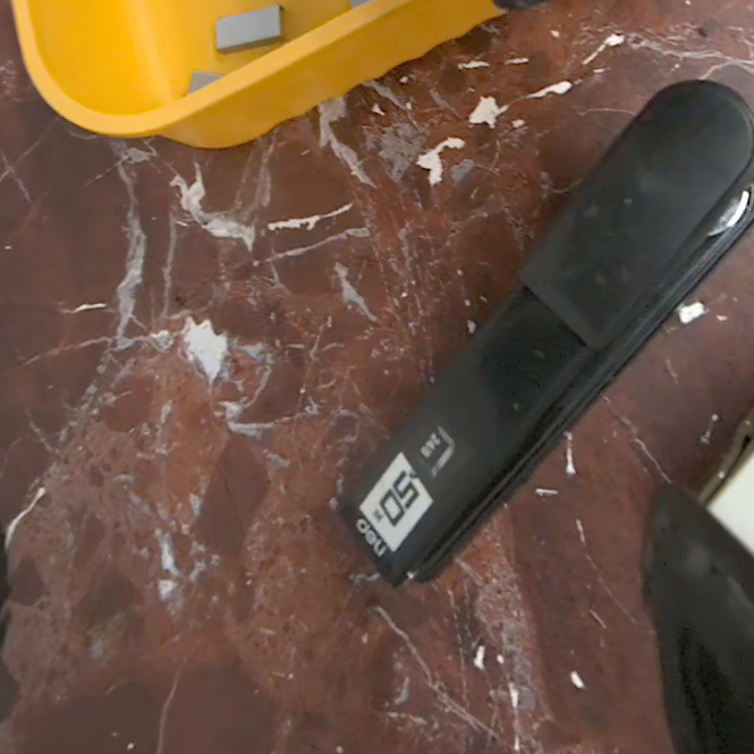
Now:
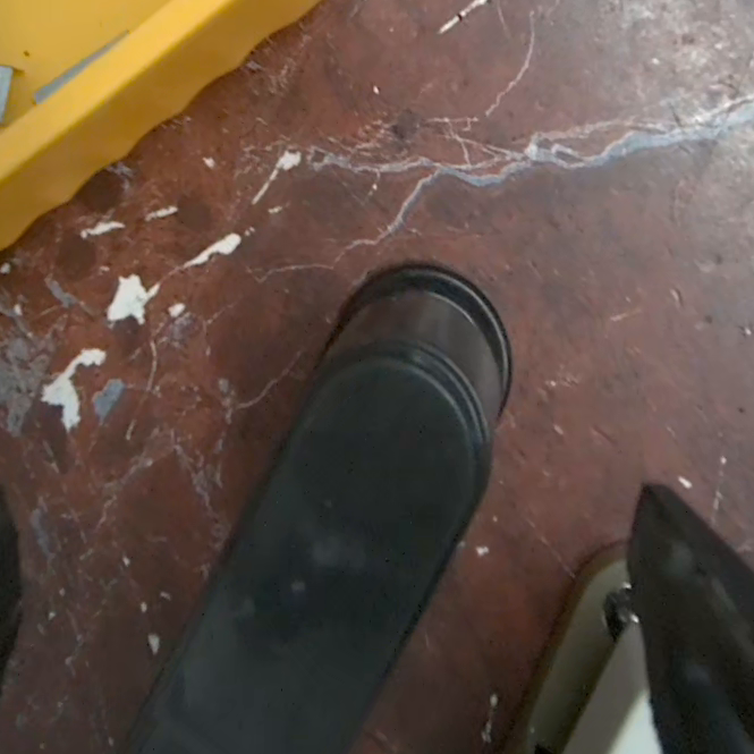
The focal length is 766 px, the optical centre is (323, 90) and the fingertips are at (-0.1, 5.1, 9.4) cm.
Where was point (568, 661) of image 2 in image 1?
out of view
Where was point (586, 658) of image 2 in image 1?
out of view
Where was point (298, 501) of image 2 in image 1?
[634, 154]
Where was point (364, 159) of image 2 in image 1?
[672, 46]
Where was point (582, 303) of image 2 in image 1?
out of view
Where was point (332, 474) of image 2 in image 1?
[658, 141]
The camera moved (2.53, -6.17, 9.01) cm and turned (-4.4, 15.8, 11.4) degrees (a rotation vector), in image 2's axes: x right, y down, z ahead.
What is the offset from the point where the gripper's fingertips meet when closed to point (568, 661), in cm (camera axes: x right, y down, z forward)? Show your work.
Match in image 1: out of view, so can't triangulate
Estimated depth ≈ 14.1 cm
Right of the camera ≈ 4.5 cm
Down from the camera ≈ 9.8 cm
Offset = (right, down, depth) − fingertips = (4.5, 9.8, 14.1) − (-0.1, 5.1, 9.4) = (4.6, 4.7, 4.7) cm
Between the fingers? no
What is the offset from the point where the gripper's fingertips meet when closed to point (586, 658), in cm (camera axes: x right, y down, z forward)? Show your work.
Match in image 1: out of view, so can't triangulate
Estimated depth ≈ 14.0 cm
Right of the camera ≈ 4.8 cm
Down from the camera ≈ 9.7 cm
Offset = (right, down, depth) − fingertips = (4.8, 9.7, 14.0) − (-0.1, 5.1, 9.4) = (4.9, 4.6, 4.6) cm
Between the fingers? no
